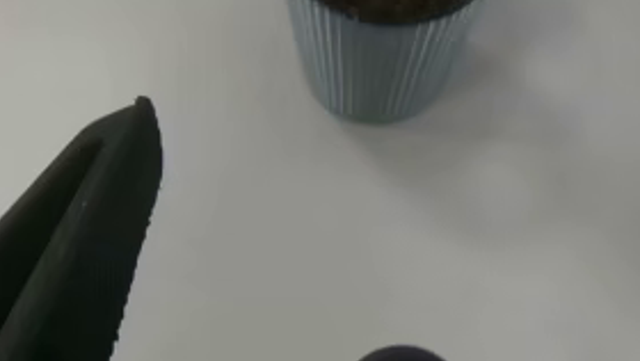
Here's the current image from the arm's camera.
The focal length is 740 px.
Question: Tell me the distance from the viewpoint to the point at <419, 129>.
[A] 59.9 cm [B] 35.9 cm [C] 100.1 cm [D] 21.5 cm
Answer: [B] 35.9 cm

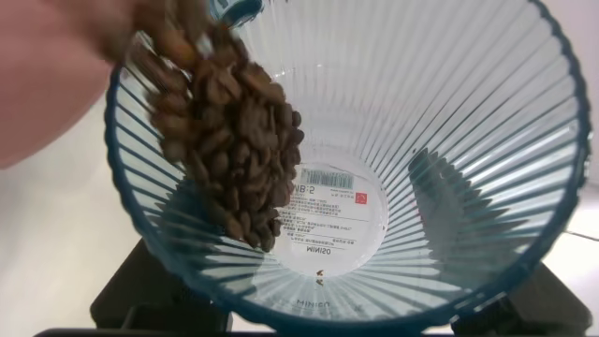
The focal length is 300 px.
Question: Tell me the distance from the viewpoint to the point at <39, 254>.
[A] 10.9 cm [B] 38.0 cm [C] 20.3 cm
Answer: [C] 20.3 cm

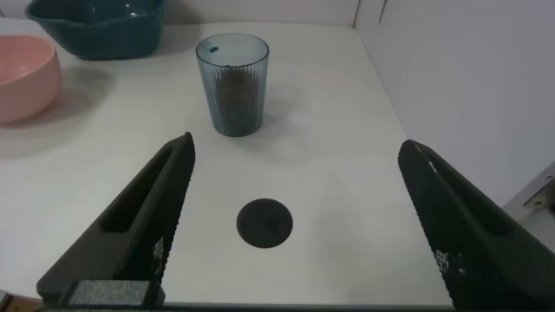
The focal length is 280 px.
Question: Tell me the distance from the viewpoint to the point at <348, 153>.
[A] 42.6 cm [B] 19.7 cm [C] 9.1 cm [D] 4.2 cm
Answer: [A] 42.6 cm

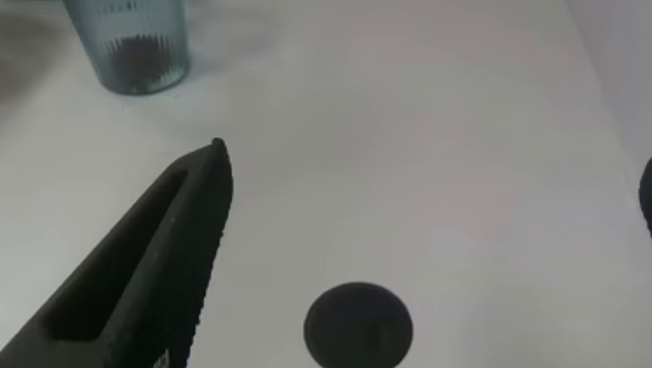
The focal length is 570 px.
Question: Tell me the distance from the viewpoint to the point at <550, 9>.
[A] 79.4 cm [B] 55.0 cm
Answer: [B] 55.0 cm

